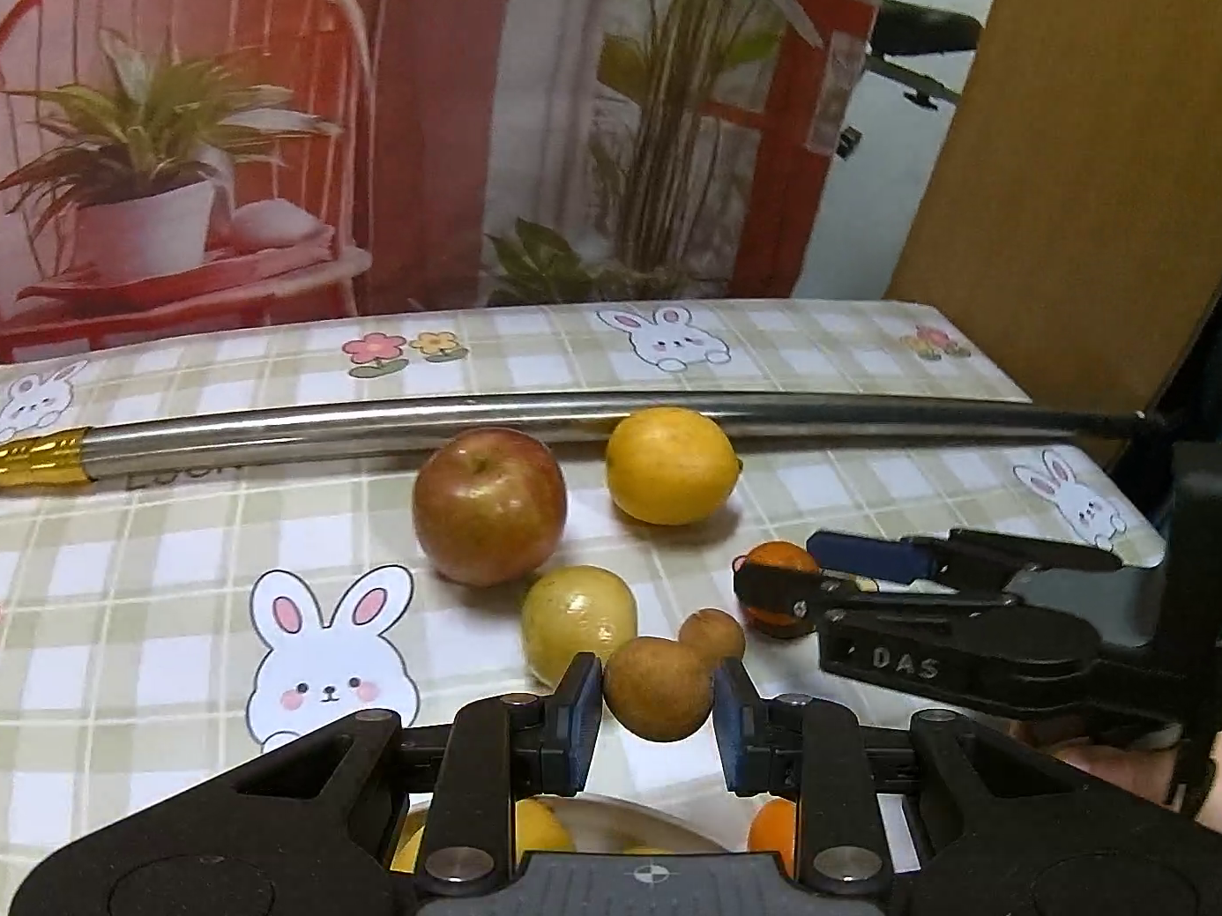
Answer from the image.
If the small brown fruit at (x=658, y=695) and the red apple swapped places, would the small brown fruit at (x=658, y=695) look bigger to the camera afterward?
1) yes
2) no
2
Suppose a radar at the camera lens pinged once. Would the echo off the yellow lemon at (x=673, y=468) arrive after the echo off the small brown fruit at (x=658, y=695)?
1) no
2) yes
2
